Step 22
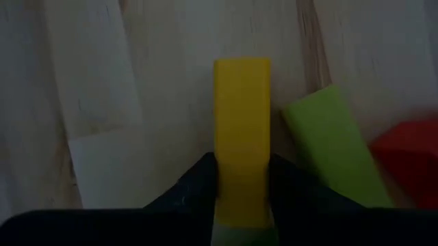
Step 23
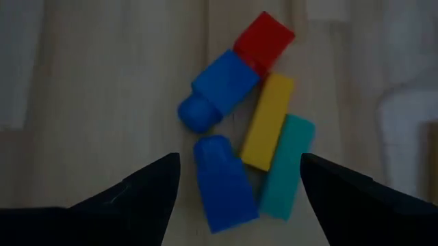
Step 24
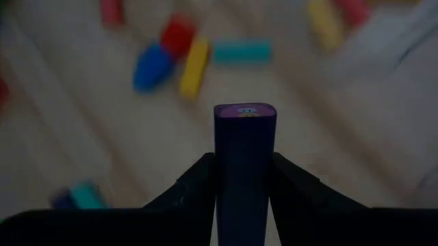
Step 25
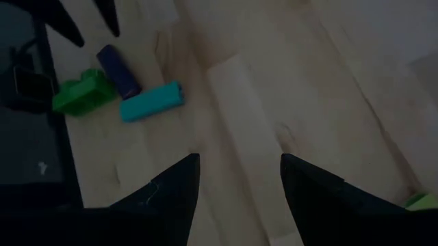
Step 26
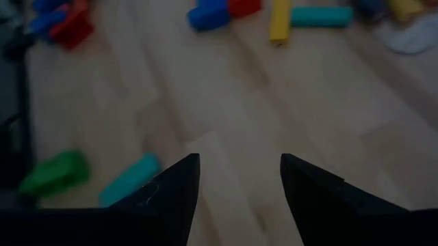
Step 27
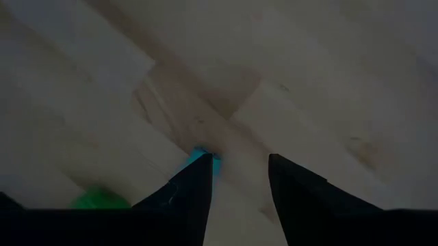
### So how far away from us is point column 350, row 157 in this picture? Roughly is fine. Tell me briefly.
19 cm from the camera.

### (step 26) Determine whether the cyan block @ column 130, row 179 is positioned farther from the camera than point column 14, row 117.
no

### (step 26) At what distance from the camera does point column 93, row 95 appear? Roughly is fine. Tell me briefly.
About 33 cm.

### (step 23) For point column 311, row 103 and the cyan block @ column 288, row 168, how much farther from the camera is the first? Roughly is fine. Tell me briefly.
My estimate is 3 cm.

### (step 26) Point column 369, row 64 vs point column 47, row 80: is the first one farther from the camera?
no

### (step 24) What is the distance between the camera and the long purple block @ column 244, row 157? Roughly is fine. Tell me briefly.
Somewhere near 9 cm.

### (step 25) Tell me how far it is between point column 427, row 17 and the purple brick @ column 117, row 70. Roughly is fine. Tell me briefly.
About 33 cm.

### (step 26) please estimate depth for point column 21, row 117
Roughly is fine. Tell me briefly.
Around 34 cm.

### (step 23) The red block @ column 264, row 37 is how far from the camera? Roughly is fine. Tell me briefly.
17 cm, roughly.

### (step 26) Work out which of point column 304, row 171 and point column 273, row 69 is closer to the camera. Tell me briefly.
Pretty sure it's point column 304, row 171.

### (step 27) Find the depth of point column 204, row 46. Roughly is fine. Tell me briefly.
18 cm, roughly.

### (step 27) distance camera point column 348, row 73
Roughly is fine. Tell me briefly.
Somewhere near 18 cm.

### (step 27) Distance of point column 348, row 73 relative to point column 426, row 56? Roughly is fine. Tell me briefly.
Around 6 cm.

